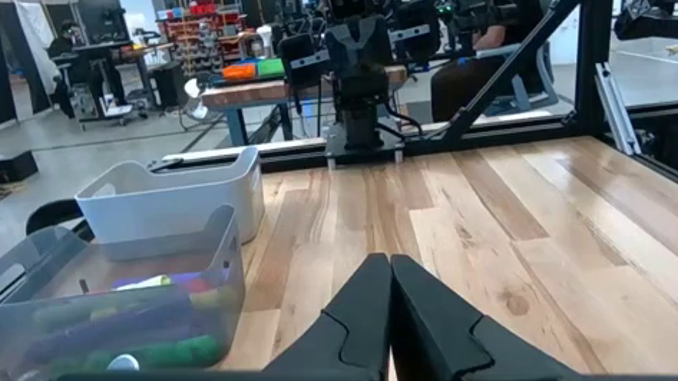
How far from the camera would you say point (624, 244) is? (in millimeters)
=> Roughly 425 millimeters.
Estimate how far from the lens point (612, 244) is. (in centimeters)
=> Roughly 42.7 centimeters.
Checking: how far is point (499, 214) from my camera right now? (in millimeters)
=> Roughly 517 millimeters.
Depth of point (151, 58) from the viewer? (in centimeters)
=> Roughly 423.0 centimeters.
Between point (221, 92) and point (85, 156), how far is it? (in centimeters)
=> Roughly 287.3 centimeters.
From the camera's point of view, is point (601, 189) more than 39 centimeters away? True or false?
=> True.
